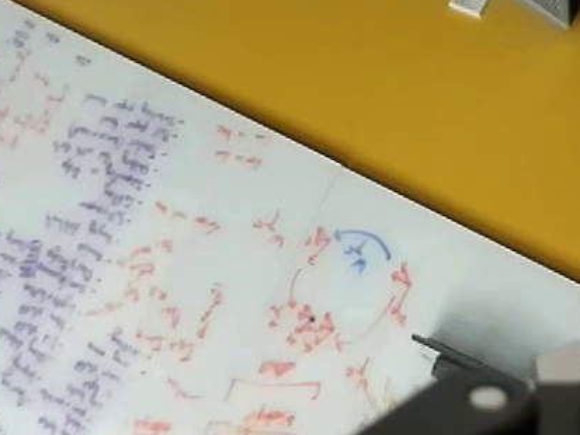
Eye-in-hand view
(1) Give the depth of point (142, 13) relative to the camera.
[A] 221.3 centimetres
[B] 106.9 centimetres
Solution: A
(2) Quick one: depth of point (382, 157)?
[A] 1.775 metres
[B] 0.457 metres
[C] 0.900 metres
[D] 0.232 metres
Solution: A
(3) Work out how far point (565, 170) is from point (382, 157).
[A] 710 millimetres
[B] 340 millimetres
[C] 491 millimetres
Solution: B
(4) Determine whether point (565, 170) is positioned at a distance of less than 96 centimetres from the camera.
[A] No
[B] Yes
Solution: A
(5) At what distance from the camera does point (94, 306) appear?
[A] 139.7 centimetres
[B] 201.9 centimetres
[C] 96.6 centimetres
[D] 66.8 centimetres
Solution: B
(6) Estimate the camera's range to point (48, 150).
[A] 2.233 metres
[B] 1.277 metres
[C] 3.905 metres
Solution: A
